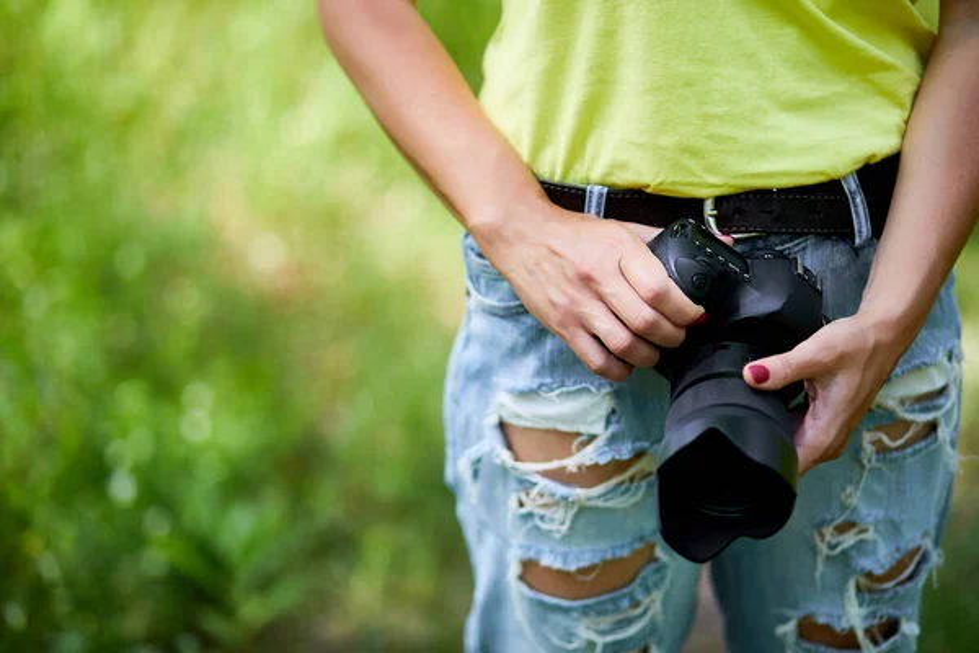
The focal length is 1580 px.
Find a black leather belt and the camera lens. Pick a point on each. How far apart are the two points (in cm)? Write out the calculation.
Black leather belt: at (751, 204), depth ≈ 109.0 cm
Camera lens: at (723, 457), depth ≈ 100.5 cm
Offset across the image ≈ 17.0 cm
Depth offset = 109.0 - 100.5 = 8.5 cm
Straight-line distance = √(offset across the image² + depth offset²) = √(17.0² + 8.5²) = 19.0 cm
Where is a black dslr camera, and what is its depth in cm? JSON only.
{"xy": [715, 397], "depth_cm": 99.2}
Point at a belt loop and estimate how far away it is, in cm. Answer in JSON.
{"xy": [857, 209], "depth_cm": 109.7}
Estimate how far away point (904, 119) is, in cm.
111.4
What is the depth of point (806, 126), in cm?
108.5
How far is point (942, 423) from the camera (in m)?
1.16
